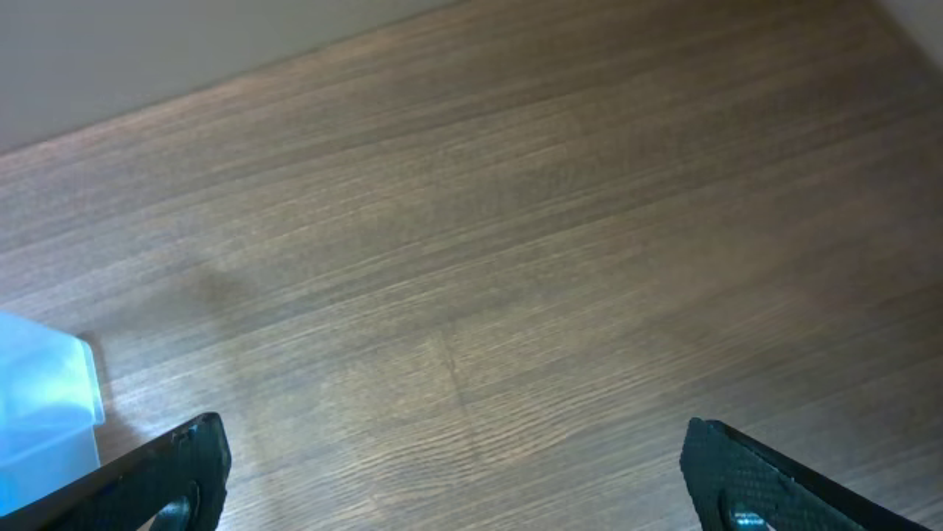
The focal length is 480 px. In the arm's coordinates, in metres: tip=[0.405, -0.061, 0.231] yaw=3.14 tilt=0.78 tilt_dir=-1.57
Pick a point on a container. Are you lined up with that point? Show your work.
Container: pixel (50, 397)
Where the gripper would land, going straight down: (468, 438)
Error right in the picture ≈ -0.274 m
Error up in the picture ≈ 0.023 m
Picture right, in the arm's axes = (cos(yaw), sin(yaw)) = (cos(3.14), sin(3.14)) = (-1.000, 0.002)
Picture up, in the arm's axes = (-sin(yaw), cos(yaw)) = (-0.002, -1.000)
Move = error right * picture right + error up * picture up = -0.274 * (-1.000, 0.002) + 0.023 * (-0.002, -1.000) = (0.274, -0.024) m
New position = tip + move = (0.405, -0.061) + (0.274, -0.024) = (0.679, -0.085) m
Distance to move = sqrt(0.274^2 + (-0.024)^2) = 0.275 m
Lined up (within 0.02 m)? 0.275 >= 0.02, so no
